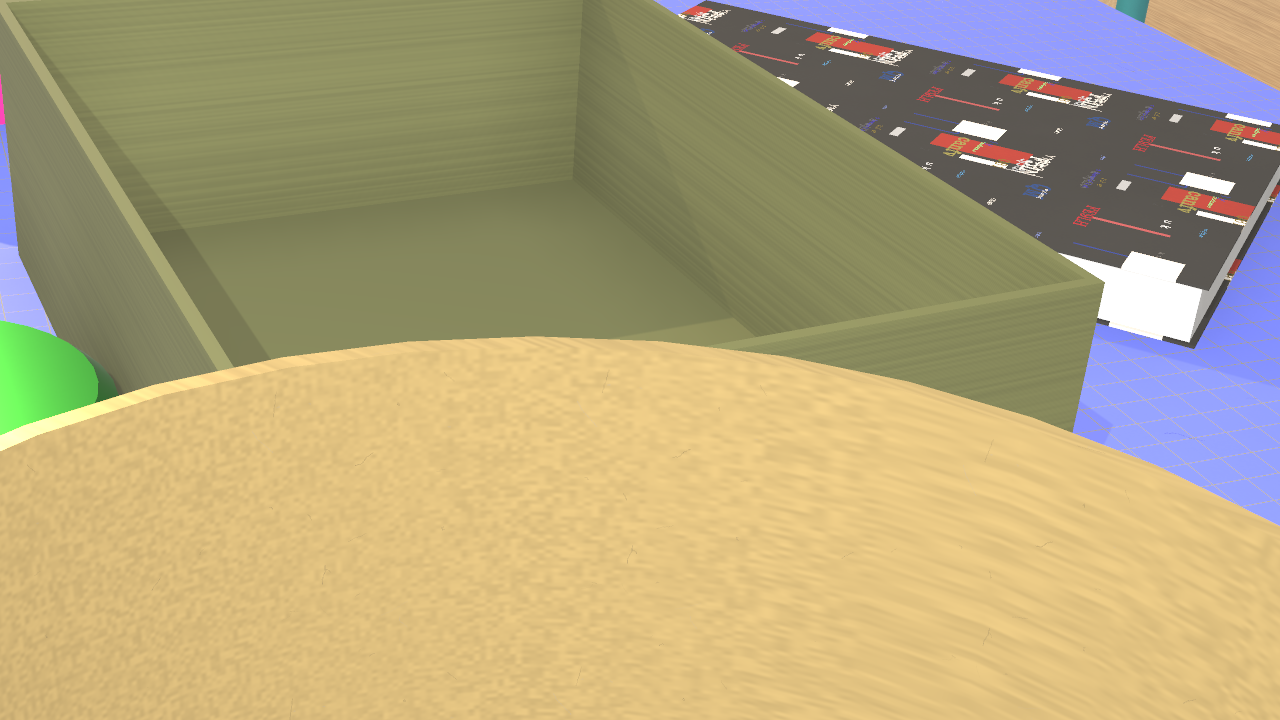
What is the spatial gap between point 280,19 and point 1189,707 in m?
0.37

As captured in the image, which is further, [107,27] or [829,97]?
[829,97]

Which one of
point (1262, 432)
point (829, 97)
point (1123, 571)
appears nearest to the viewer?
point (1123, 571)

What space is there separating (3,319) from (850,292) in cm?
22.9

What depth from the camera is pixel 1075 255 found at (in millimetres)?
524

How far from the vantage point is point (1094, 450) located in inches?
8.99

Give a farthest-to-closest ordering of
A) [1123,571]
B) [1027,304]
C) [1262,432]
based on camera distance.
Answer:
1. [1262,432]
2. [1027,304]
3. [1123,571]

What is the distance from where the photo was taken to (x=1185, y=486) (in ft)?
0.73

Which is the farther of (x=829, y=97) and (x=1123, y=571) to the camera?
(x=829, y=97)

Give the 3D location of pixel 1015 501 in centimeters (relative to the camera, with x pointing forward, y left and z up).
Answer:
(23.7, -5.0, -1.9)

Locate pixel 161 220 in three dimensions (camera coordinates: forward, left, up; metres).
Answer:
(0.530, 0.143, 0.042)

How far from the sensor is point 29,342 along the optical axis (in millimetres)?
399

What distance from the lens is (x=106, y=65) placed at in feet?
1.64

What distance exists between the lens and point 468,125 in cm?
56.3

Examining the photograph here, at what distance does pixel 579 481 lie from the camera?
253 millimetres

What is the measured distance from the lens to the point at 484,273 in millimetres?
522

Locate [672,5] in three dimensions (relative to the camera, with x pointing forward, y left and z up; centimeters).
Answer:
(78.6, -1.4, 15.8)

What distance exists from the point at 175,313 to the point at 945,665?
163 millimetres

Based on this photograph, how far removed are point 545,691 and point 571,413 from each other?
0.158 feet

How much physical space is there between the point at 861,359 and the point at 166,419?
16.0 cm

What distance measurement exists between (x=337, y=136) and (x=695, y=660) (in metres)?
0.32

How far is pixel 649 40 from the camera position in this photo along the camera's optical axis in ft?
1.73

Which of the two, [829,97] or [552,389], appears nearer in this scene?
[552,389]
